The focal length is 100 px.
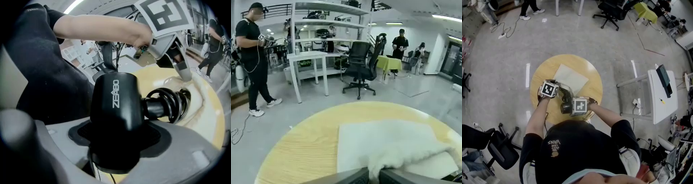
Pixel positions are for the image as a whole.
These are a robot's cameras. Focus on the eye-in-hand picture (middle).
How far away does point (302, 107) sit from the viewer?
1.691 m

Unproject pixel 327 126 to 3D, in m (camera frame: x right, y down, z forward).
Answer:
(-0.055, 0.091, 0.272)

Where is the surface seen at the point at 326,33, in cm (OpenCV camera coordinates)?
(-52.1, -142.9, 253.9)

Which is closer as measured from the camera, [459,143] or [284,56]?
[459,143]

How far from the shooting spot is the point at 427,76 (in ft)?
14.753

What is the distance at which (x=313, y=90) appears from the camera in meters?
2.266

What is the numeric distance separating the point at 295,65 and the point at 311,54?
90.2cm

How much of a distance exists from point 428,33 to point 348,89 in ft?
17.974

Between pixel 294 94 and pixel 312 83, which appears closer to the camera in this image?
pixel 294 94

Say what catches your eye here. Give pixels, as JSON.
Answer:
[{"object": "white bag", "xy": [392, 142]}]

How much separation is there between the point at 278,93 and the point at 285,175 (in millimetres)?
2454

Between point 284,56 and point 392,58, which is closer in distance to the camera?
point 392,58

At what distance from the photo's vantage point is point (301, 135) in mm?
247

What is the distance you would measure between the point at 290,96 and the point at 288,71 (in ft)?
2.605

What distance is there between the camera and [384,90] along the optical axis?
2.391 meters

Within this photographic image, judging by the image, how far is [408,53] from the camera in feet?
16.911

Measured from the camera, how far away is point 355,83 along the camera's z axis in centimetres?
226.8

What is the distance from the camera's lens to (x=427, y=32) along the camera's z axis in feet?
13.851
